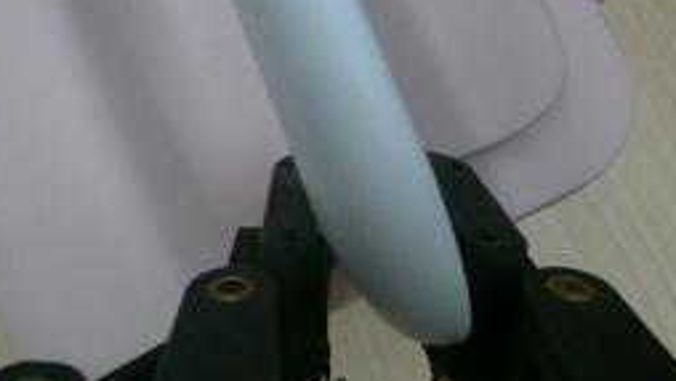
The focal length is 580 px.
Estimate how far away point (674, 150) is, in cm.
29.0
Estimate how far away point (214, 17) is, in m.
0.13
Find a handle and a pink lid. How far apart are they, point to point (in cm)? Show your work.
Handle: pixel (339, 94), depth ~ 6.8 cm
Pink lid: pixel (83, 83), depth ~ 12.0 cm
Gap across the image ~ 5.2 cm
Depth gap = 12.0 - 6.8 = 5.2 cm
Total distance = sqrt(gap across the image**2 + depth gap**2) = sqrt(5.2**2 + 5.2**2) = 7.4 cm
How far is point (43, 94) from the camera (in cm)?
11.9
